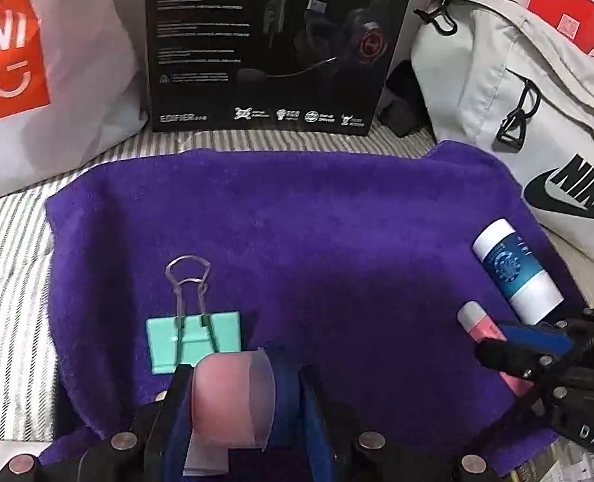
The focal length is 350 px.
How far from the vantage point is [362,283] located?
0.202 metres

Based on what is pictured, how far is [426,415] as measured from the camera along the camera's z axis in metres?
0.153

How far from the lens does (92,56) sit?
0.587 feet

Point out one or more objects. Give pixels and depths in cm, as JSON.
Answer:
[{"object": "mint-green metal binder clip", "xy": [193, 344], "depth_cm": 14.4}, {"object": "translucent cap", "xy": [232, 397], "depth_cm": 9.6}]

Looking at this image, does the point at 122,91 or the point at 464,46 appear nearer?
the point at 122,91

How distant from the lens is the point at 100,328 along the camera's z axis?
0.132 m

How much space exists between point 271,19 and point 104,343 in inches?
9.80

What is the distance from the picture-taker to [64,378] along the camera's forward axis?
10.4cm

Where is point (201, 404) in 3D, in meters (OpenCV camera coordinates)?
(-0.028, 0.050, 0.095)

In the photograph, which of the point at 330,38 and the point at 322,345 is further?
the point at 330,38

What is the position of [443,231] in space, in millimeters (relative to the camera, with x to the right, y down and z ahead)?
(113, -10, 251)

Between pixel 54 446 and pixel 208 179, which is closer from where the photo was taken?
pixel 54 446

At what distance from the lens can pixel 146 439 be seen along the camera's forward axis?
0.068m

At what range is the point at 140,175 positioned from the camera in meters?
0.192

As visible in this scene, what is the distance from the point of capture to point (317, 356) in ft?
0.541

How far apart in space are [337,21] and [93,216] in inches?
9.16

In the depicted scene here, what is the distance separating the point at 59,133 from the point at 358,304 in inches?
8.93

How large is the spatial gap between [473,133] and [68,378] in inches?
13.59
